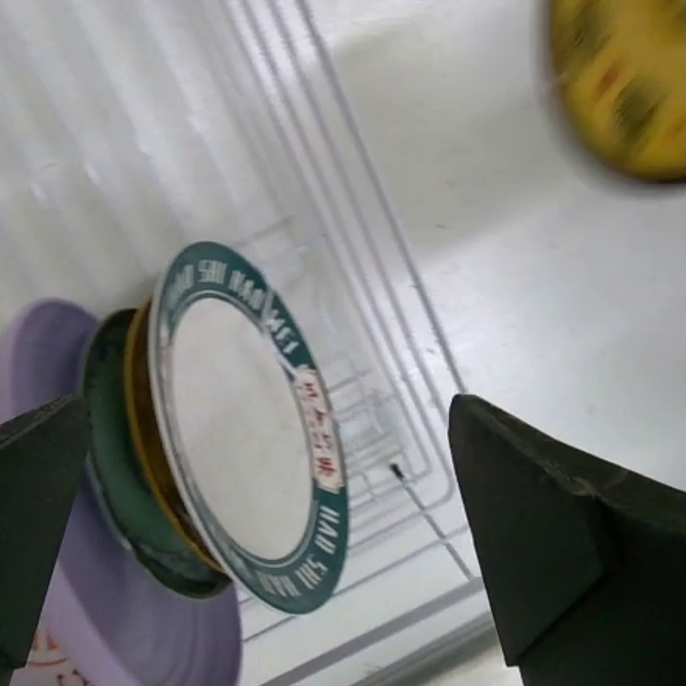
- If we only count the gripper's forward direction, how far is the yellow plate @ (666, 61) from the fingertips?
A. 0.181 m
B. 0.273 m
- B. 0.273 m
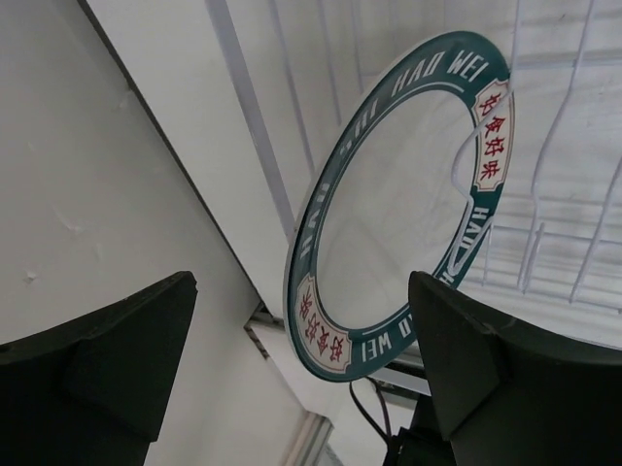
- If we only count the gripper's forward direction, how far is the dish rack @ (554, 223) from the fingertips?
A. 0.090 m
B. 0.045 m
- A. 0.090 m
